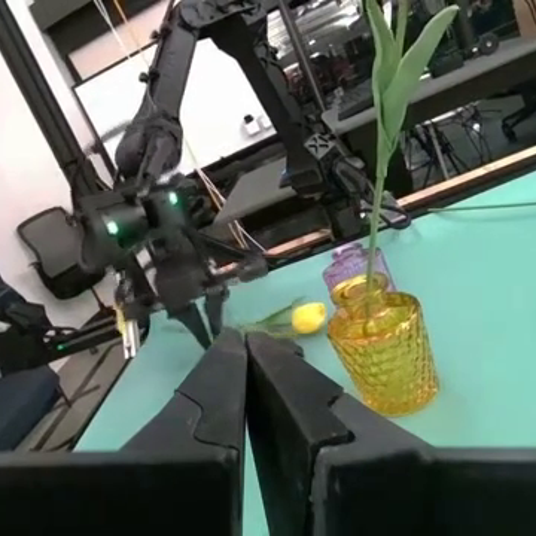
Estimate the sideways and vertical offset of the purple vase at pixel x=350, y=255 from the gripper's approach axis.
14.2 cm right, 11.2 cm down
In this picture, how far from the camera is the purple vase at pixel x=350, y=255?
51.2 cm
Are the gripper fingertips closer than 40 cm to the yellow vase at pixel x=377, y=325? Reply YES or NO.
YES
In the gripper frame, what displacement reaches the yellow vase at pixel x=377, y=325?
11.9 cm right, 11.3 cm down, 23.0 cm forward
